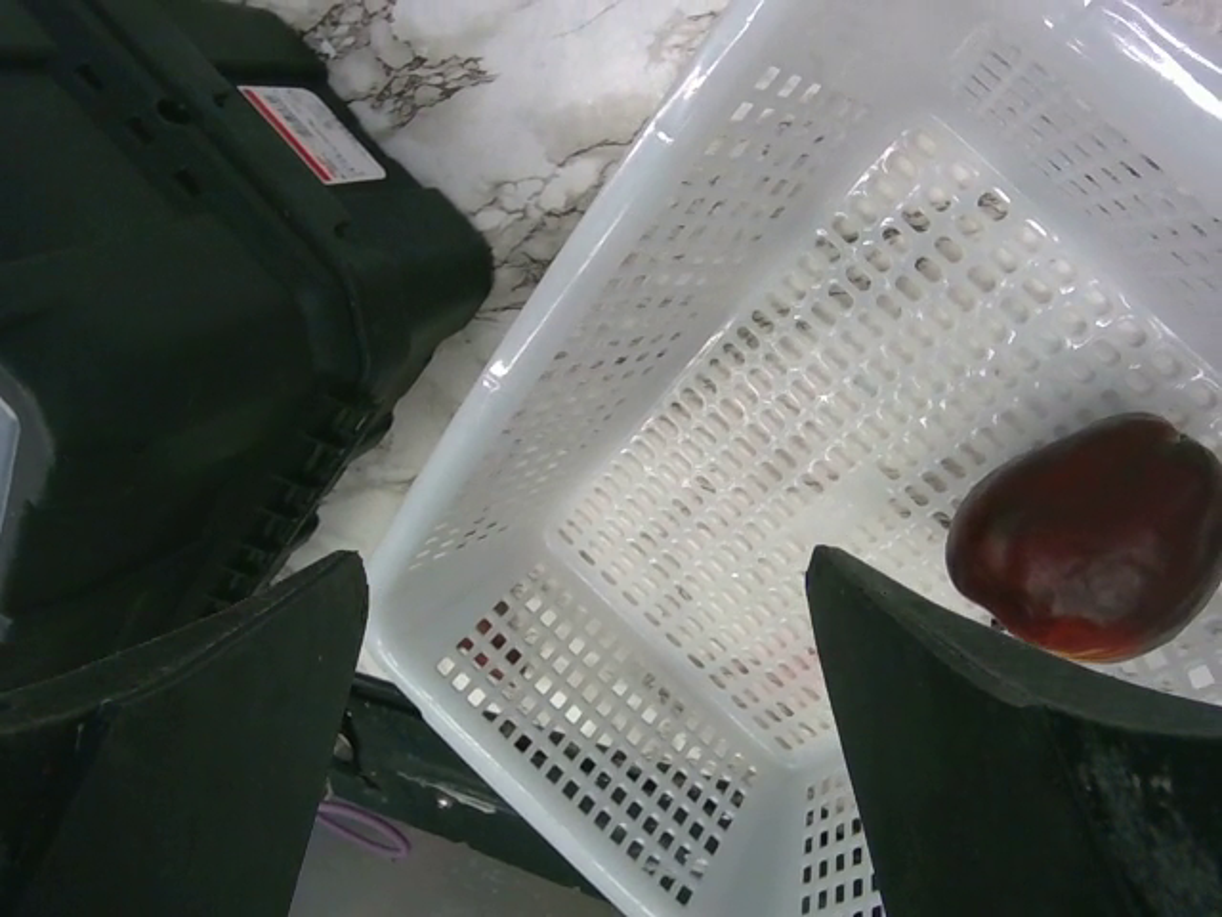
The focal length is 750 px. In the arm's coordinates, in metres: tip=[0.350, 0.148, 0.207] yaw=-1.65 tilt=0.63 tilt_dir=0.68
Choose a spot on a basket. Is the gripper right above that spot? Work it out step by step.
Basket: at (905, 239)
Going straight down, the gripper lands at: (810, 334)
Error right in the picture ≈ 0.031 m
Error up in the picture ≈ 0.039 m
Picture right, in the arm's axes = (cos(yaw), sin(yaw)) = (cos(-1.65), sin(-1.65)) = (-0.079, -0.997)
Picture up, in the arm's axes = (-sin(yaw), cos(yaw)) = (0.997, -0.079)
Move = error right × picture right + error up × picture up = 0.031 × (-0.079, -0.997) + 0.039 × (0.997, -0.079) = (0.036, -0.034) m
Target = tip + move = (0.350, 0.148) + (0.036, -0.034) = (0.386, 0.114) m
Length of the move = √(0.036² + (-0.034)²) = 0.050 m
Lined up (within 0.02 m)? 0.050 ≥ 0.02, so no
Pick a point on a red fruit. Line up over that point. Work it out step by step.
Red fruit: at (1089, 543)
Going straight down, the gripper lands at: (810, 334)
Error right in the picture ≈ 0.102 m
Error up in the picture ≈ -0.038 m
Picture right, in the arm's axes = (cos(yaw), sin(yaw)) = (cos(-1.65), sin(-1.65)) = (-0.079, -0.997)
Picture up, in the arm's axes = (-sin(yaw), cos(yaw)) = (0.997, -0.079)
Move = error right × picture right + error up × picture up = 0.102 × (-0.079, -0.997) + (-0.038) × (0.997, -0.079) = (-0.046, -0.099) m
Target = tip + move = (0.350, 0.148) + (-0.046, -0.099) = (0.304, 0.049) m
Length of the move = √((-0.046)² + (-0.099)²) = 0.109 m
Lined up before the move (within 0.02 m)? 0.109 ≥ 0.02, so no
